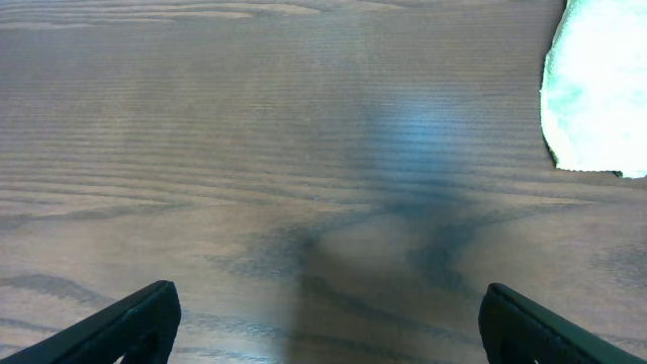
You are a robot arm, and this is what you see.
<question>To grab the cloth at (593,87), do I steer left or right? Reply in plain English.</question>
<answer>In the photo, the cloth is found to the right of the gripper.</answer>
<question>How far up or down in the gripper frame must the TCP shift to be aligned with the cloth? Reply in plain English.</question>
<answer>In the eye-in-hand camera, the up/down gap between the gripper's aim and the cloth is 0.034m up.</answer>
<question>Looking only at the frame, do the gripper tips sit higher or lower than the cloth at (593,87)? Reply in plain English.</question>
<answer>In the frame, the gripper tips appear lower than the cloth at (593,87).</answer>
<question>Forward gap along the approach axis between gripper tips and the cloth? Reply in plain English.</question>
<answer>Projected onto the approach axis, the distance from the fingertips to the cloth comes to 0.153m.</answer>
